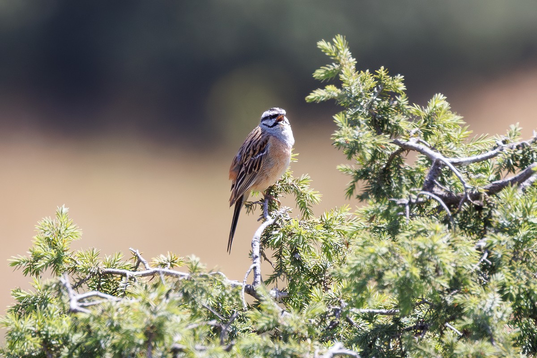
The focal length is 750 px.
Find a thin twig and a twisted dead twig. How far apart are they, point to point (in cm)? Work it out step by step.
Thin twig: at (145, 272), depth ~ 74.5 cm
Twisted dead twig: at (431, 156), depth ~ 73.3 cm
Gap across the image ~ 30.2 cm
Depth gap = 74.5 - 73.3 = 1.2 cm
Distance = sqrt(gap across the image**2 + depth gap**2) = sqrt(30.2**2 + 1.2**2) = 30.2 cm
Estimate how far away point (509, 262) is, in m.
0.686
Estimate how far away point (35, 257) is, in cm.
78.3
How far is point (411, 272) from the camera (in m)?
0.656
